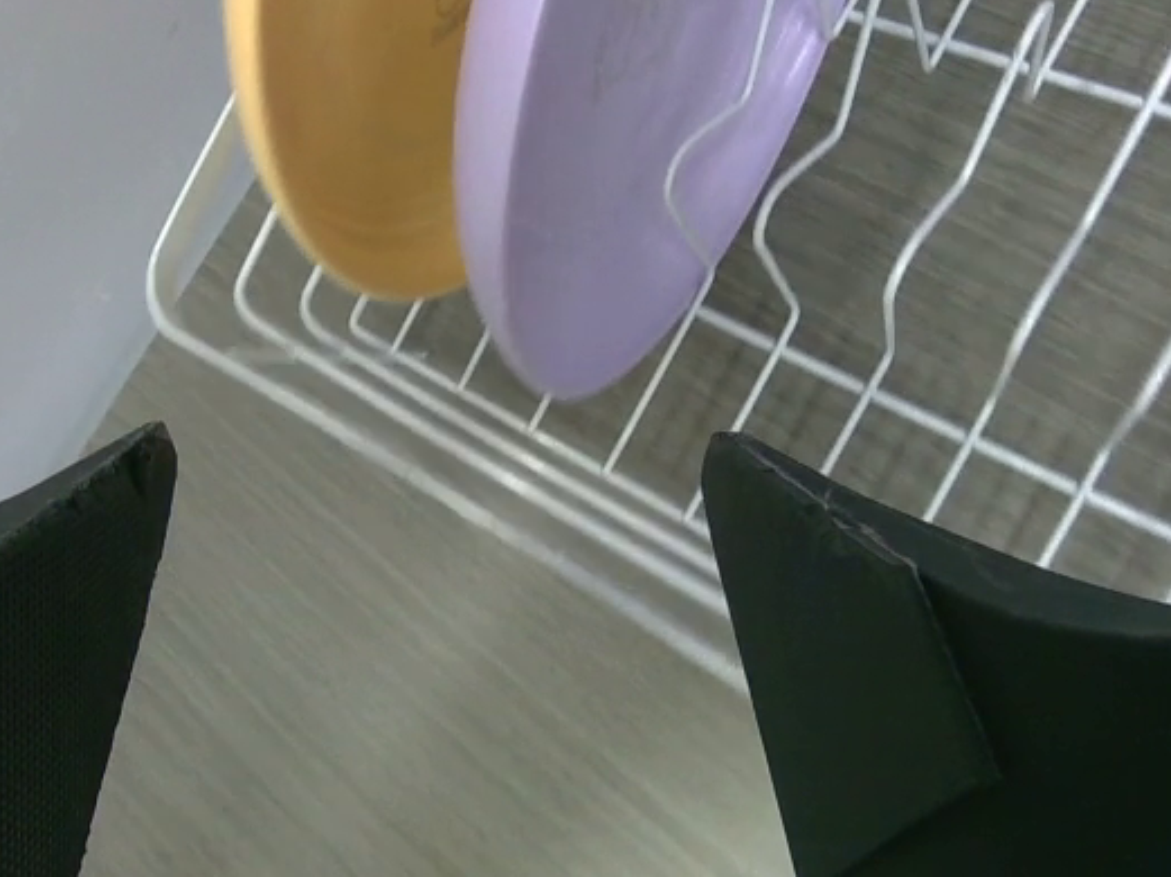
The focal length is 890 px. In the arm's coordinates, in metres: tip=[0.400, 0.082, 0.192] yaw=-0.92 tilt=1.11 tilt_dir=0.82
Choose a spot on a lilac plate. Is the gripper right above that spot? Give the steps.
Lilac plate: pixel (572, 122)
Spot straight below the gripper: (615, 489)
Offset right in the picture ~ 0.018 m (measured in the arm's xy plane; from this camera angle, the point appears left of the landing spot)
Offset up in the picture ~ 0.071 m
Picture right, in the arm's axes = (cos(yaw), sin(yaw)) = (cos(-0.92), sin(-0.92)) = (0.606, -0.796)
Picture up, in the arm's axes = (-sin(yaw), cos(yaw)) = (0.796, 0.606)
Move = offset right * picture right + offset up * picture up = 0.018 * (0.606, -0.796) + 0.071 * (0.796, 0.606) = (0.067, 0.029) m
Target = tip + move = (0.400, 0.082) + (0.067, 0.029) = (0.467, 0.111) m
Distance to move = sqrt(0.067**2 + 0.029**2) = 0.073 m
Lined up (within 0.02 m)? 0.073 >= 0.02, so no
